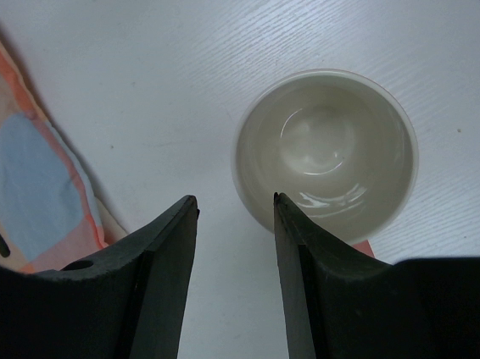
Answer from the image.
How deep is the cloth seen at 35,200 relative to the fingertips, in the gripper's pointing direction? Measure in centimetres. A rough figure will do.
around 7 cm

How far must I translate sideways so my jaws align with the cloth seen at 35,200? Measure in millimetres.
left by 170 mm

